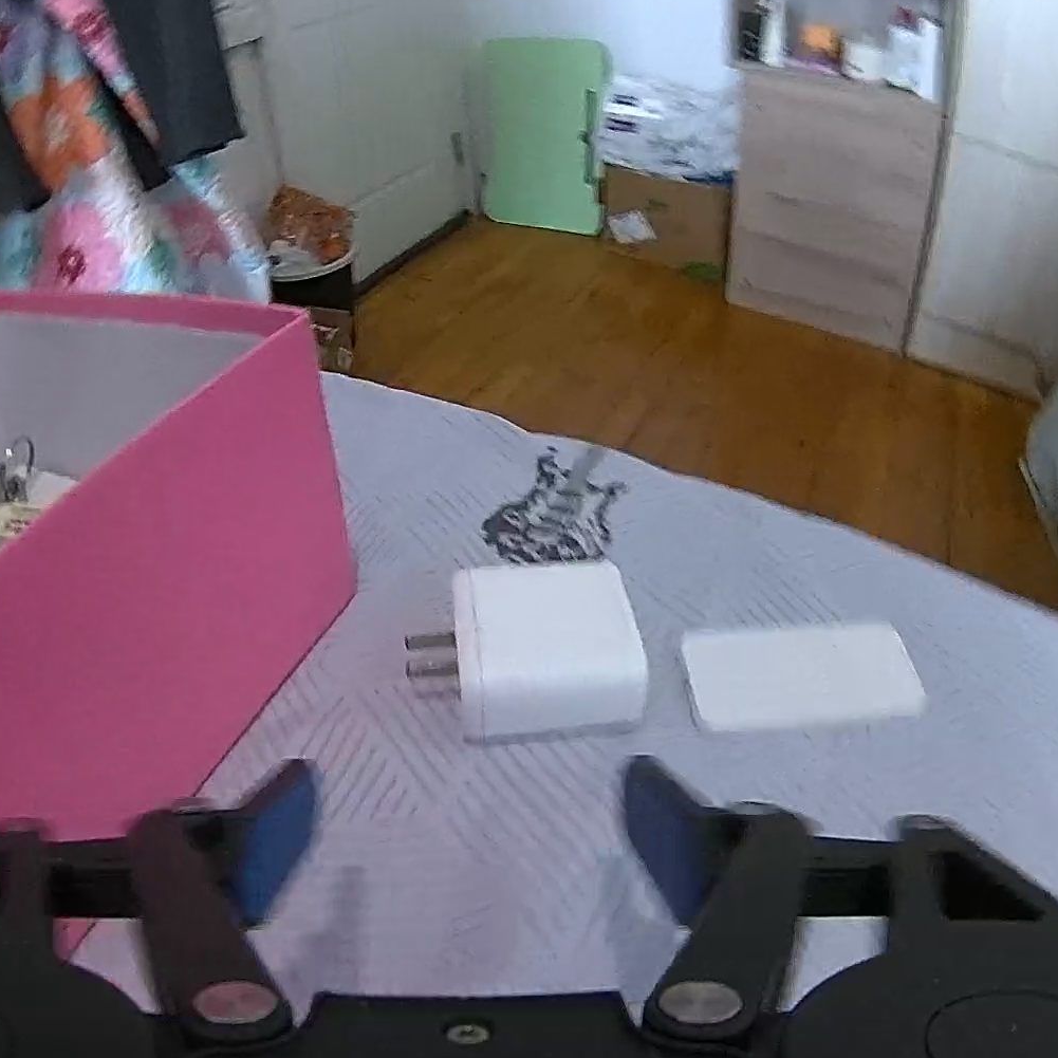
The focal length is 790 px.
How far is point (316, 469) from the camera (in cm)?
23.1
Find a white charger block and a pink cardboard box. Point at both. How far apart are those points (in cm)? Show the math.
White charger block: pixel (549, 636), depth ≈ 23.0 cm
Pink cardboard box: pixel (103, 661), depth ≈ 17.4 cm
Gap across the image ≈ 11.1 cm
Depth gap = 23.0 − 17.4 = 5.6 cm
Total distance = √(gap across the image² + depth gap²) = √(11.1² + 5.6²) = 12.4 cm
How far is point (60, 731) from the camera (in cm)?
16.5
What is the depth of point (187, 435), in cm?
18.0
